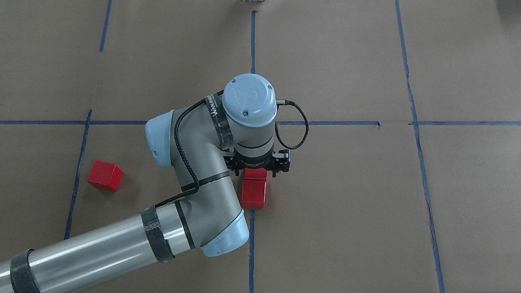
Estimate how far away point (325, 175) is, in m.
0.855
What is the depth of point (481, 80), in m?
0.942
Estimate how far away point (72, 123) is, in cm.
89.4
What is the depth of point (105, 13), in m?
1.014
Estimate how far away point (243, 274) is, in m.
0.768
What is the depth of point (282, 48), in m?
0.978
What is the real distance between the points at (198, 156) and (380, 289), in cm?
50.3
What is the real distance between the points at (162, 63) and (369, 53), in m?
0.548
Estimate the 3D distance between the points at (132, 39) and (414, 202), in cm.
82.1
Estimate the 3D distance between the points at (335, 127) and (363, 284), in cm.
36.9
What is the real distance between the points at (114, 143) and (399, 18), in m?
0.825
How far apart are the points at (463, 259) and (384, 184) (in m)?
0.226
